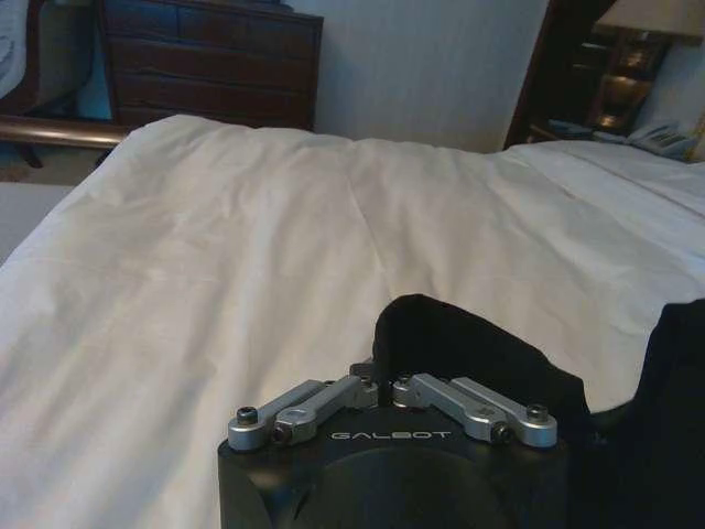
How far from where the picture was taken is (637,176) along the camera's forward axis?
3.346 ft

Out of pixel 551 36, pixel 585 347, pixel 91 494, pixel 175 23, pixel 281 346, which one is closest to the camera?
pixel 91 494

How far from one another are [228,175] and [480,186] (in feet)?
1.871

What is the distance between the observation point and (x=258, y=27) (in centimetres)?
231.5

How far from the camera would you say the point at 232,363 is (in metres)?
0.430

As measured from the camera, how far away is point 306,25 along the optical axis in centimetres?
235.2

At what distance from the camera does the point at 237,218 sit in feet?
2.338

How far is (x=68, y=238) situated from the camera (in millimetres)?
557

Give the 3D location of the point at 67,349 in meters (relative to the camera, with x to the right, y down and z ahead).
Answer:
(-0.269, 0.075, 0.405)

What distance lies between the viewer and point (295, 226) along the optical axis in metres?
0.686

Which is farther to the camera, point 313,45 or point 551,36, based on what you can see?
point 551,36

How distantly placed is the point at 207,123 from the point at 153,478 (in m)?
0.987

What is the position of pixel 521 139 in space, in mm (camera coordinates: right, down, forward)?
(1211, -946, 3127)

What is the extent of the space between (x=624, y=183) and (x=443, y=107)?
2.410 m

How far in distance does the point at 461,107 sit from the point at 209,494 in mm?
3329

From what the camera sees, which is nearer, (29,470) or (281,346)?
(29,470)

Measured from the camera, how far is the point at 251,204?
2.480 ft

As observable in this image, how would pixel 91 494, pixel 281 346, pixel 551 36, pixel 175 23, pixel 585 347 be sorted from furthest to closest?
pixel 551 36 → pixel 175 23 → pixel 585 347 → pixel 281 346 → pixel 91 494

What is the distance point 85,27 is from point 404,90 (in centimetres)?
196.0

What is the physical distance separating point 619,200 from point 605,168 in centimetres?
16.1

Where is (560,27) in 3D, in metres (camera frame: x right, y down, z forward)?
(1.371, -1.618, 2.865)

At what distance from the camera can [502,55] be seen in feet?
10.056

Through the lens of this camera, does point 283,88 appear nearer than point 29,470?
No
